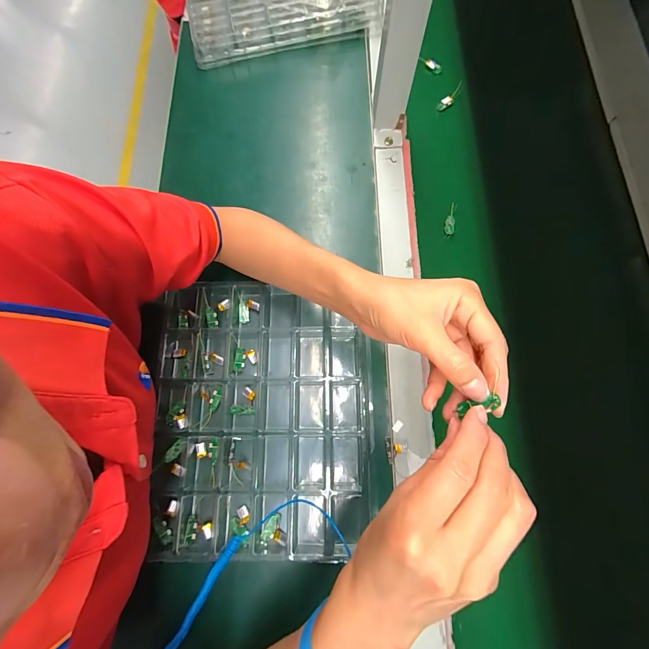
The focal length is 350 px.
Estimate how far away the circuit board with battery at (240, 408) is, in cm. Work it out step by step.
Opposite edges: (246, 386), (246, 415)
Real size ~ 3.3 cm
Apparent size = 415 - 386 = 29 px
Distance = focal length * real size / apparent size = 350 * 3.3 / 29 = 39.8 cm
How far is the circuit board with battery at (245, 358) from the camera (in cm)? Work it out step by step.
Opposite edges: (239, 347), (239, 372)
Real size ~ 3.0 cm
Apparent size = 372 - 347 = 25 px
Distance = focal length * real size / apparent size = 350 * 3.0 / 25 = 42.0 cm
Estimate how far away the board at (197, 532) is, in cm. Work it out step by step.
Opposite edges: (192, 514), (192, 545)
Real size ~ 3.3 cm
Apparent size = 545 - 514 = 31 px
Distance = focal length * real size / apparent size = 350 * 3.3 / 31 = 37.3 cm
